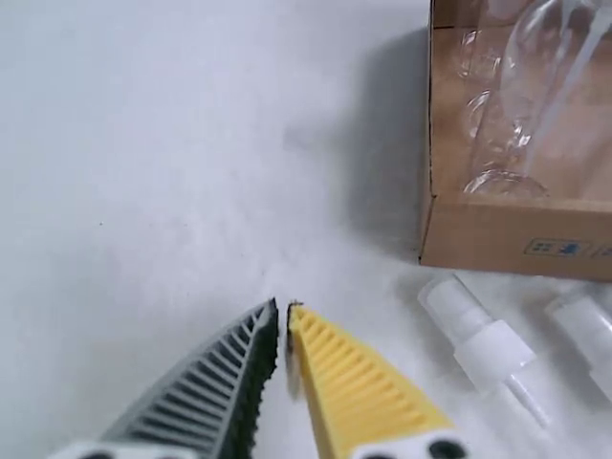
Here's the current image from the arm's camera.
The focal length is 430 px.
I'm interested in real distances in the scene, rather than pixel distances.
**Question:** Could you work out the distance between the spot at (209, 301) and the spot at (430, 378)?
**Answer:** It comes to 9.2 centimeters.

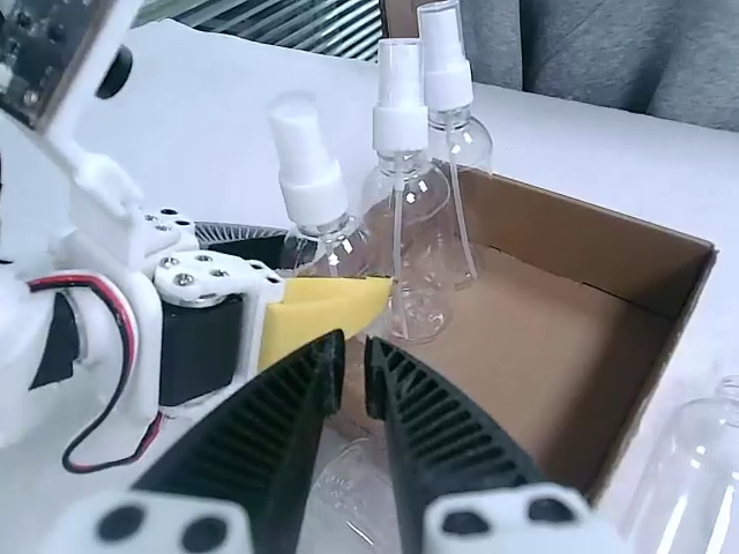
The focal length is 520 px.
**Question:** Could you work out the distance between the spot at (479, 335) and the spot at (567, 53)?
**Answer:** It comes to 31.9 centimeters.

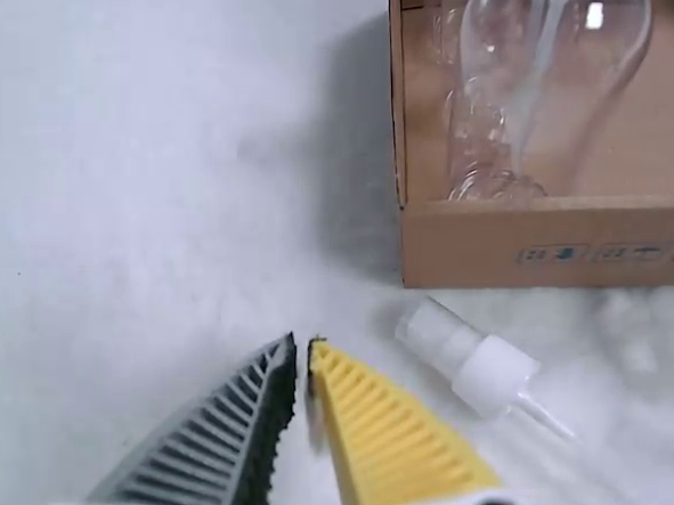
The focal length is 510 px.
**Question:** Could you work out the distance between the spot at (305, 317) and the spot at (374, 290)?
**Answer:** It comes to 2.6 centimeters.

